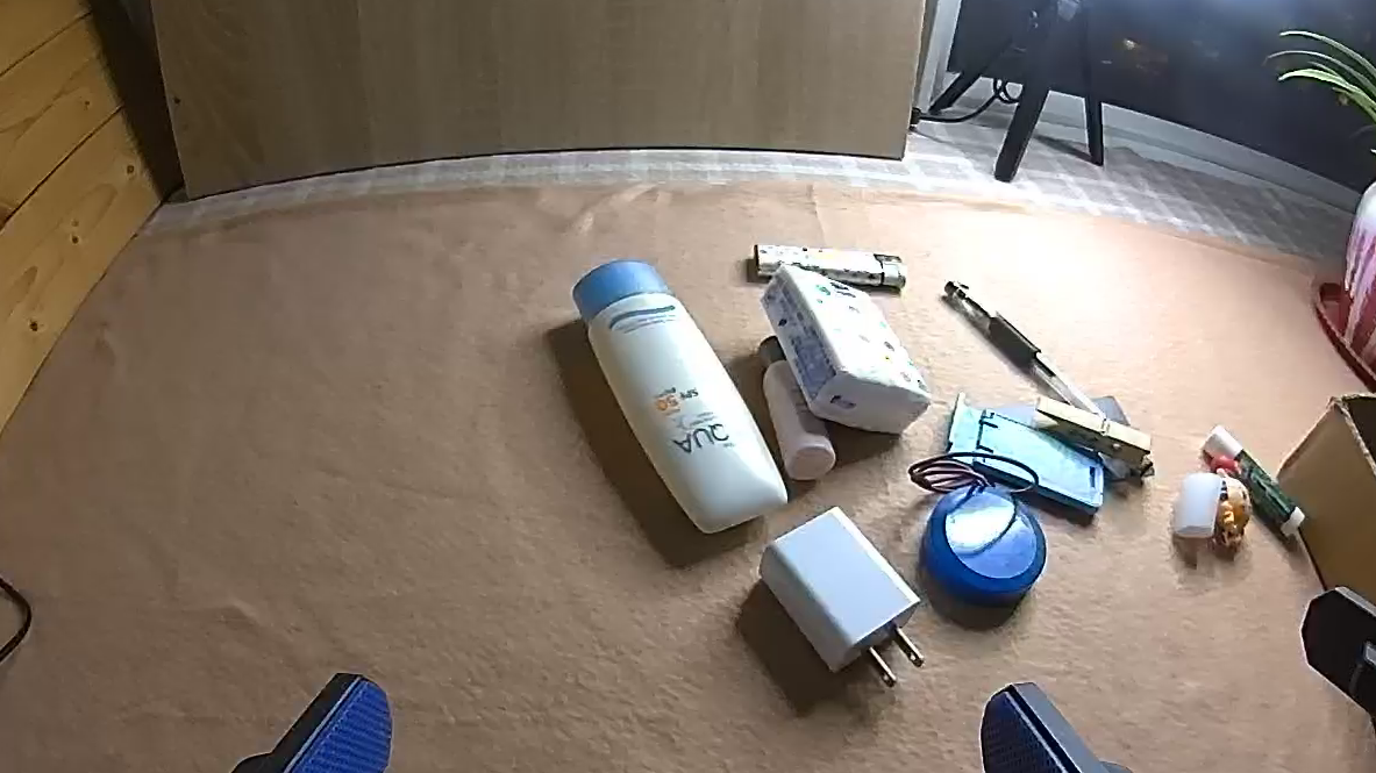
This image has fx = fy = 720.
[request] Suppose the image is rotated so its left edge becomes the top edge. Would the blue disc @ (984,546) be above or below the white bottle @ (693,426)?
[reply] below
[request] If this photo were rotated 180 degrees, would the white bottle @ (693,426) end up to the left or right of the blue disc @ (984,546)?
[reply] right
